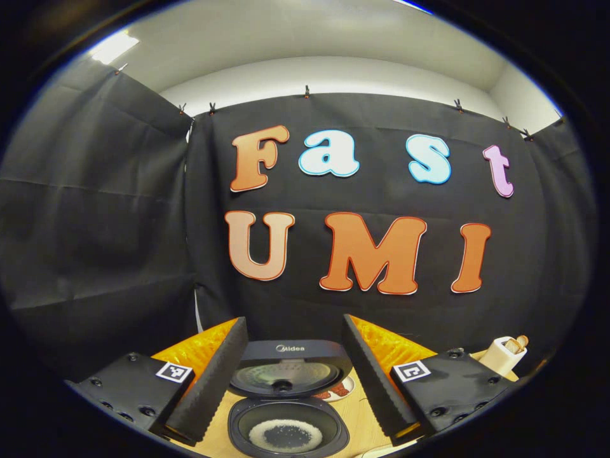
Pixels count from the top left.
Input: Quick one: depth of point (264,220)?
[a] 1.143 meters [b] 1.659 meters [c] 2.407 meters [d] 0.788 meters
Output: [d]
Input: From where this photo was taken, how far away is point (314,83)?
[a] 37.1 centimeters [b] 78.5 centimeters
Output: [b]
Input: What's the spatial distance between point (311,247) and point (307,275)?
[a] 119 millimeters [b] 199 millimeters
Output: [a]
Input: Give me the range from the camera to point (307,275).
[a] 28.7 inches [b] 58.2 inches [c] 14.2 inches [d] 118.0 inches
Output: [a]
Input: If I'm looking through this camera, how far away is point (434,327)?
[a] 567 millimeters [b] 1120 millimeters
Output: [a]
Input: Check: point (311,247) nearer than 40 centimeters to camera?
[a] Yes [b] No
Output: [b]
